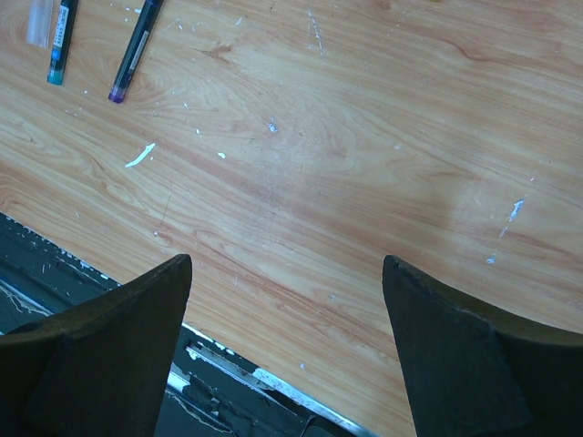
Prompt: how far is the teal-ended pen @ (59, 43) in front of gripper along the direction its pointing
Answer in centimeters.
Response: Roughly 20.4 centimeters.

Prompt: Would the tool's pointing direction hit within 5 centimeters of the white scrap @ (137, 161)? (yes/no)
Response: No.

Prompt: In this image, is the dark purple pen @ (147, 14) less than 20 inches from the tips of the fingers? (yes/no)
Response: Yes.

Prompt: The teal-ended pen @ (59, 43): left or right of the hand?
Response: Left.

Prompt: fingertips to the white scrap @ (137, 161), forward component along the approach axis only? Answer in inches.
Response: Roughly 5.2 inches.

